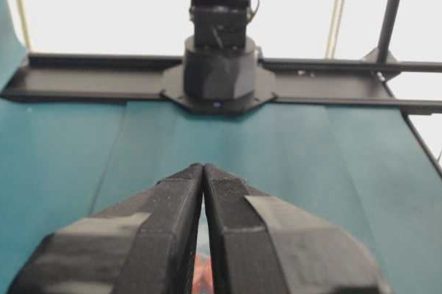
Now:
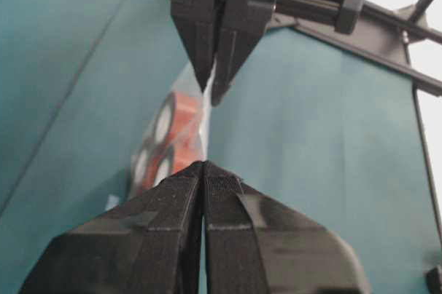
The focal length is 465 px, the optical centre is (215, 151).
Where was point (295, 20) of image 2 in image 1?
[273, 95]
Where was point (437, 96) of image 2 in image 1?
[430, 114]
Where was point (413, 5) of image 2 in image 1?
[376, 48]
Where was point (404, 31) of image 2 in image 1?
[378, 72]
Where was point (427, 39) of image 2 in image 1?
[402, 72]
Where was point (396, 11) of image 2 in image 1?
[363, 58]
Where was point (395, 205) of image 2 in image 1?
[422, 218]
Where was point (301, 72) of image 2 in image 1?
[292, 133]
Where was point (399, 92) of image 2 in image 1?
[390, 121]
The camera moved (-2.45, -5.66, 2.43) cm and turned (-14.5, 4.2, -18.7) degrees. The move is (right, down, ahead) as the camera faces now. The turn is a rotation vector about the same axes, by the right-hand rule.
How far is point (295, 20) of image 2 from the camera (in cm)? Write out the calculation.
In image 1: (273, 95)
Lens distortion: small
Corrected for the turn = (273, 95) rotated by (14.5, -4.2, 18.7) degrees = (277, -10)
Disparity in y = -10 − 20 = -30 px
Pixels from centre = -10 − 151 = -161 px
Depth = (focal length × move down − pixels from centre × move ahead) / disparity = (465 × (-5.66) − (-161) × 2.43) / (-30) = (-2631.9 − (-391.23)) / (-30) = -2240.67 / (-30) = 74.7 cm
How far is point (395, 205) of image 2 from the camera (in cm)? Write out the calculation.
In image 1: (422, 218)
Lens distortion: small
Corrected for the turn = (422, 218) rotated by (14.5, -4.2, 18.7) degrees = (367, 156)
Disparity in y = 156 − 205 = -49 px
Pixels from centre = 156 − 151 = 5 px
Depth = (focal length × move down − pixels from centre × move ahead) / disparity = (465 × (-5.66) − 5 × 2.43) / (-49) = (-2631.9 − 12.15) / (-49) = -2644.05 / (-49) = 54.0 cm
